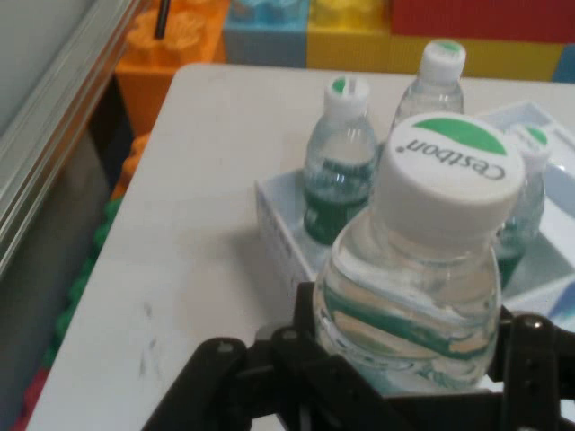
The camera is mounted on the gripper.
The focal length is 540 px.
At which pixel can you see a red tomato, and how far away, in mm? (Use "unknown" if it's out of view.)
unknown

depth from camera for the spot at (448, 215)
[mm] Reply in plain English.
The camera's distance to the spot at (448, 215) comes out to 125 mm.

Need the closer of the held bottle at (415, 269) and the spot at (1, 52) to the camera. Reply in plain English. (Use "unknown" if it's out of view.)
In the comparison between the held bottle at (415, 269) and the spot at (1, 52), the closer to the camera is the held bottle at (415, 269).

